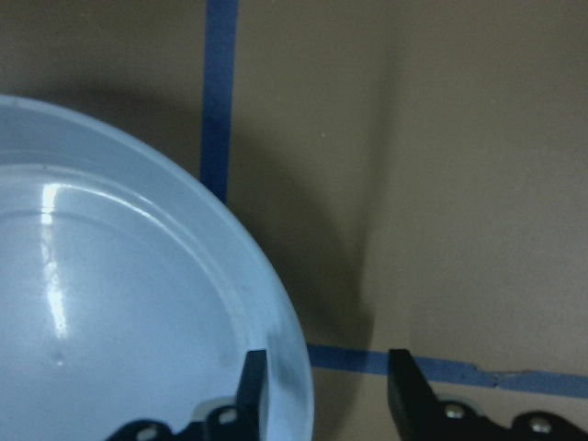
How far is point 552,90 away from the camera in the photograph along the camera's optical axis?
0.137m

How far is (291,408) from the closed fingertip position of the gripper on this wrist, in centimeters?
2.1

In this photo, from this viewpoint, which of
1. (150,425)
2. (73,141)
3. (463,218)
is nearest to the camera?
(150,425)

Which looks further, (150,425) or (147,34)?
(147,34)

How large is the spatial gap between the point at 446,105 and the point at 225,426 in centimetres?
11.7

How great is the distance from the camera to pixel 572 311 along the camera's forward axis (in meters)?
0.156

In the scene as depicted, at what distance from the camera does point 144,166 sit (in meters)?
0.125

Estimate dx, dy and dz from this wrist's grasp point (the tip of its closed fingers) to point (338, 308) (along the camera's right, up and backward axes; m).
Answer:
(0.004, 0.026, 0.001)

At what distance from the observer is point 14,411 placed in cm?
17.5

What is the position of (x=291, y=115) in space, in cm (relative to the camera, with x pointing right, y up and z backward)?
(-0.3, 3.4, -14.2)

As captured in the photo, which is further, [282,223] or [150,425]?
[282,223]

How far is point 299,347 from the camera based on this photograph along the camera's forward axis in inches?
5.25

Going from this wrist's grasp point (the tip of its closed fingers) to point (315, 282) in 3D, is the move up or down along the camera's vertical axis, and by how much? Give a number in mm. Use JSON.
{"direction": "up", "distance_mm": 36}

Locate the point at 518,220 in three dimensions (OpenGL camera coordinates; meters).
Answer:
(0.077, -0.001, -0.148)

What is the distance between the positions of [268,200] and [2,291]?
0.108 meters

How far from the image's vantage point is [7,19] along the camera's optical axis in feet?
0.457

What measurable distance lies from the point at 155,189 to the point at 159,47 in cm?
4.7

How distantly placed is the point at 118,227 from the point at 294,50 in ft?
0.278

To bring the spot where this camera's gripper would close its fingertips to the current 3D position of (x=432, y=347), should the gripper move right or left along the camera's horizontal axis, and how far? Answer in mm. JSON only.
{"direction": "right", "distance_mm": 40}

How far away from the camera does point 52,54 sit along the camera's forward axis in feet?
0.463

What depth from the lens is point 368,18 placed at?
0.135 m

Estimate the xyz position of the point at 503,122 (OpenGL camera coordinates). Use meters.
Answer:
(0.067, 0.031, -0.140)

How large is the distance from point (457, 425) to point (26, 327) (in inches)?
6.17

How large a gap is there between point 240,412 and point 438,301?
8.3 centimetres

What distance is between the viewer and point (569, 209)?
5.77 inches

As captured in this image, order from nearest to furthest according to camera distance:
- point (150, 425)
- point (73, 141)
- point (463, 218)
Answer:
point (150, 425) < point (73, 141) < point (463, 218)

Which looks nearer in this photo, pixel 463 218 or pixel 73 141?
pixel 73 141
